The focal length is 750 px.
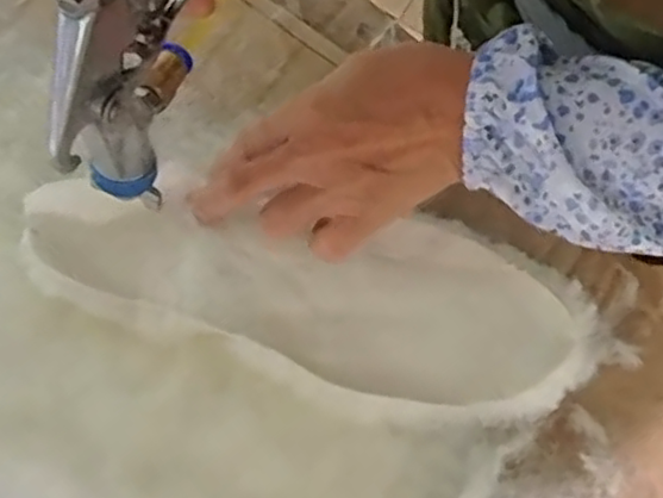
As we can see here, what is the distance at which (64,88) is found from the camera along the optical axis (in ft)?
0.789

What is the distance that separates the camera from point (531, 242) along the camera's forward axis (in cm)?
40.0

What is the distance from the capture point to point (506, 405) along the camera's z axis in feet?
1.214

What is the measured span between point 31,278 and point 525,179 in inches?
9.75

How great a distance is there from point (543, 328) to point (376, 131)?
131 millimetres

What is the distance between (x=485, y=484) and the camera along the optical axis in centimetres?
37.8

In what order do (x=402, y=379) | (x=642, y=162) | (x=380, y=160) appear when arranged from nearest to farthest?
1. (x=642, y=162)
2. (x=380, y=160)
3. (x=402, y=379)

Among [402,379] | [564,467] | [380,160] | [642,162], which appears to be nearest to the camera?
[642,162]

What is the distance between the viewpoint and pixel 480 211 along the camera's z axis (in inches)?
15.85

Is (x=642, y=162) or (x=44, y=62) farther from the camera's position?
(x=44, y=62)

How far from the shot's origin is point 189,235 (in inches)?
15.25

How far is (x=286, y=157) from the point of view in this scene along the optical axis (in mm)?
342

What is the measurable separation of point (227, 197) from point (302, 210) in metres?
0.035

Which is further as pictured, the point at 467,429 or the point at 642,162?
the point at 467,429

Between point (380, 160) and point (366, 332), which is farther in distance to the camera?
point (366, 332)

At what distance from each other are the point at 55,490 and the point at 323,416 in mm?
141

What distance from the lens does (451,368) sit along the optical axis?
0.371 m

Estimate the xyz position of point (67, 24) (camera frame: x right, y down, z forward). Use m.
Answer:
(-0.081, -0.069, 0.232)

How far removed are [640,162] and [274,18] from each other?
22.7cm

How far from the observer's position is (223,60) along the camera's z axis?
1.394 ft

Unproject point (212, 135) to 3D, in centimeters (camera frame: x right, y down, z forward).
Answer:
(-6.5, -6.2, 41.2)

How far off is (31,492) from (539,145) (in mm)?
300

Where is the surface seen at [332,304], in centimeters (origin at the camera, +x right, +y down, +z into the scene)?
(0.1, 2.8, 37.9)
